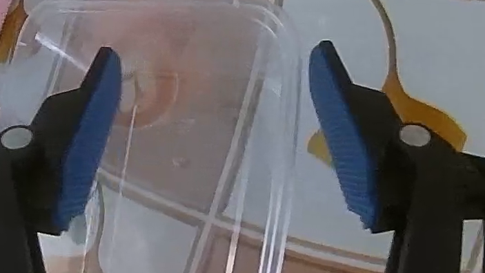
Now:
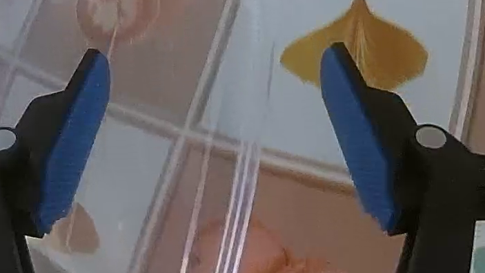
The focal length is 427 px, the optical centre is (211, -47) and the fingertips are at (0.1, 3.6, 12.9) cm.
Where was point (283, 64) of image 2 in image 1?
[310, 151]
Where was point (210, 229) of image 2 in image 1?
out of view
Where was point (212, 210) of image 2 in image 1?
out of view
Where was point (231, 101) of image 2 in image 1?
[256, 189]
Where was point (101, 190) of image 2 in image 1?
[130, 269]
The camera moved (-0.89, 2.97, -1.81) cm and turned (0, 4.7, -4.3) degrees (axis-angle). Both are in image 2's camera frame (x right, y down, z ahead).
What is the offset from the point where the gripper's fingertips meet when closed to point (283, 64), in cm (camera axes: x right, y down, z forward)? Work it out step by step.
Match in image 1: (310, 151)
Lens distortion: too large to triangulate
Estimated depth ≈ 15.4 cm
Right of the camera = (x − centre x) × depth / focal length = (283 − 211) × 15.4 / 427 = 2.6 cm
Down from the camera = (y − centre y) × depth / focal length = (64 − (-47)) × 15.4 / 427 = 4.0 cm
From the fingertips = (right, down, depth) − fingertips = (2.6, 4.0, 15.4) − (0.1, 3.6, 12.9) = (2.5, 0.4, 2.5) cm
Between the fingers? no
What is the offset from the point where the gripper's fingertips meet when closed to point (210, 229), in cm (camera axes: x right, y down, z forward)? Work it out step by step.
Match in image 1: out of view, so can't triangulate
Estimated depth ≈ 13.2 cm
Right of the camera ≈ 0.0 cm
Down from the camera ≈ 10.1 cm
From the fingertips = (right, down, depth) − fingertips = (0.0, 10.1, 13.2) − (0.1, 3.6, 12.9) = (-0.1, 6.5, 0.3) cm
Between the fingers? no
